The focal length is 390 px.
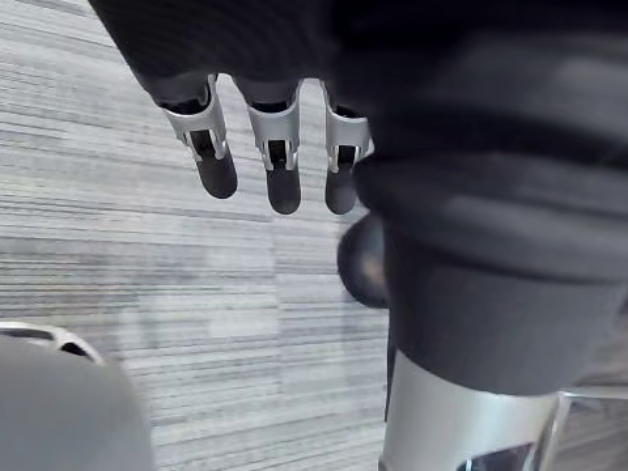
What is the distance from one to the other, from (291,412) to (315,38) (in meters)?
0.593

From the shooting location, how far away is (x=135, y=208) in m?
0.557

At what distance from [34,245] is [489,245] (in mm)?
569

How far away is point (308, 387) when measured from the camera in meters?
0.600

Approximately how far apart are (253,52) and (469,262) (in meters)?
0.062

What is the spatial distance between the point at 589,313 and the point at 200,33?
8.9cm

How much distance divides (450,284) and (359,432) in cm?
63.8

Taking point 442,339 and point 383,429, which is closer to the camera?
point 442,339

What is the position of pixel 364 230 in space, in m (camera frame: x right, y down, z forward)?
(0.087, -0.007, 0.676)

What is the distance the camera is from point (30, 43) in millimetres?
551

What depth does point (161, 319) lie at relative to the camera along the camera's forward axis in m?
0.540

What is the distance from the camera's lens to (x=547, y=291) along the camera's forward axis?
0.057 metres

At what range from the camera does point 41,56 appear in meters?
0.552

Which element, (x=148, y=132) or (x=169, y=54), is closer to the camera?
(x=169, y=54)

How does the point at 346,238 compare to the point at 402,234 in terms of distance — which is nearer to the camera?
the point at 402,234

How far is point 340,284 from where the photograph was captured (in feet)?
2.168

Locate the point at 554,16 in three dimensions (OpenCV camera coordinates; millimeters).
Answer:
(29, -26, 46)

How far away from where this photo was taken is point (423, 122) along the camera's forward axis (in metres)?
0.057

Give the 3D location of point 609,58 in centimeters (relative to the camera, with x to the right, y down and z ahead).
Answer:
(3.7, -2.2, 4.7)

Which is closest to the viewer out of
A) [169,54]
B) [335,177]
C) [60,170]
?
[169,54]

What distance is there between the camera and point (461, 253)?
58 mm

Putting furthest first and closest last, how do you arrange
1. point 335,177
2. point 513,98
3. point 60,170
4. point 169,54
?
1. point 60,170
2. point 335,177
3. point 169,54
4. point 513,98

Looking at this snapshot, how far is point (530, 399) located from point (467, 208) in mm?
39
